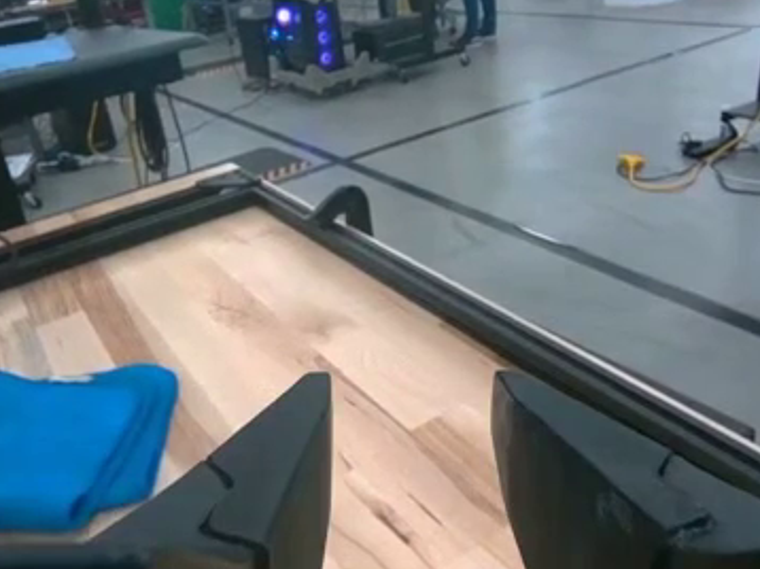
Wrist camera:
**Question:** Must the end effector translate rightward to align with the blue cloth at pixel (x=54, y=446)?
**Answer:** No

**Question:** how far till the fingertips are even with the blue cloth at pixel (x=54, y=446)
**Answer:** For the fingertips to be even with the blue cloth at pixel (x=54, y=446), the arm must advance 27.7 cm.

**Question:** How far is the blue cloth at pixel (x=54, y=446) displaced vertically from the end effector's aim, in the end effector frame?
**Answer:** The up/down move of the end effector in its own frame that lines it up with the blue cloth at pixel (x=54, y=446) is 20.0 cm down.

